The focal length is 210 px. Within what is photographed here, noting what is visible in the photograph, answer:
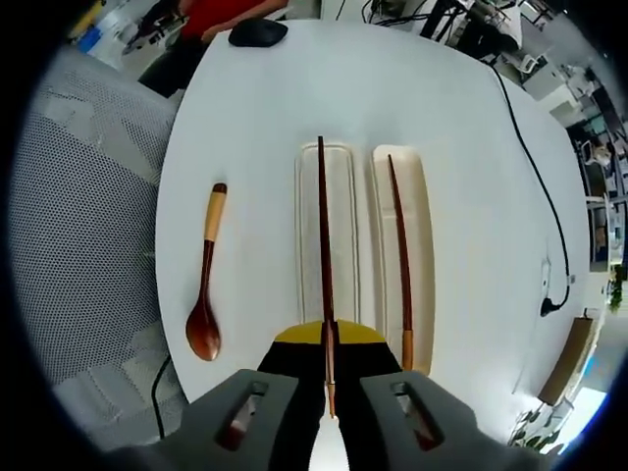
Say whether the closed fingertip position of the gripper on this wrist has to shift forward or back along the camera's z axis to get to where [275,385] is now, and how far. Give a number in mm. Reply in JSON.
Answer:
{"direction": "back", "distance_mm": 71}

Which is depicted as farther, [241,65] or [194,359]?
[241,65]

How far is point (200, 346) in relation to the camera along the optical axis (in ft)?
0.515

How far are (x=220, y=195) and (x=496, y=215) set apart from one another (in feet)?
1.083

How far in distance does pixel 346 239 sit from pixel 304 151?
0.096 meters

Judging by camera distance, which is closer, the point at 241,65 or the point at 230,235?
the point at 230,235

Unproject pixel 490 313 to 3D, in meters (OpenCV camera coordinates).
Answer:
(0.220, 0.111, 0.192)

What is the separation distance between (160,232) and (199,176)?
0.077 m

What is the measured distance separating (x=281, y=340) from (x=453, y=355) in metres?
0.229

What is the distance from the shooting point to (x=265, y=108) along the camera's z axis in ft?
0.654

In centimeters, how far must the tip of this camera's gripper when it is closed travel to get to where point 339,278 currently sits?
5.8

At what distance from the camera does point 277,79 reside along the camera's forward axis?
0.205 metres

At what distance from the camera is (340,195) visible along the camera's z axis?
0.632 feet

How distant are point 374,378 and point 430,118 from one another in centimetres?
27.6

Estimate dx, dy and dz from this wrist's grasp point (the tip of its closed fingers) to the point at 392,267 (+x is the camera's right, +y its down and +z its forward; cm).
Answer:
(5.3, -2.0, 5.6)

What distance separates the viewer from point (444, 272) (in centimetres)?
19.3

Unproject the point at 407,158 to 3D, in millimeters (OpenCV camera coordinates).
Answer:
(84, -72, 188)

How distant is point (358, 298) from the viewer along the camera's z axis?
0.602 feet

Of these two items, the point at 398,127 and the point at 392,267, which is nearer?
the point at 392,267

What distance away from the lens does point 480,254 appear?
198 millimetres

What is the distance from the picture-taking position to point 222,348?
16.9 cm

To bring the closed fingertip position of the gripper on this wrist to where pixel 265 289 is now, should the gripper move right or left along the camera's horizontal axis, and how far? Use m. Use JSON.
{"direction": "left", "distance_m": 0.065}

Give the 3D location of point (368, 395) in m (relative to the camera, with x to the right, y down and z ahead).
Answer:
(0.015, 0.055, 0.052)

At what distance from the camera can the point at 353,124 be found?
203mm

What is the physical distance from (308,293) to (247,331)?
7.2cm
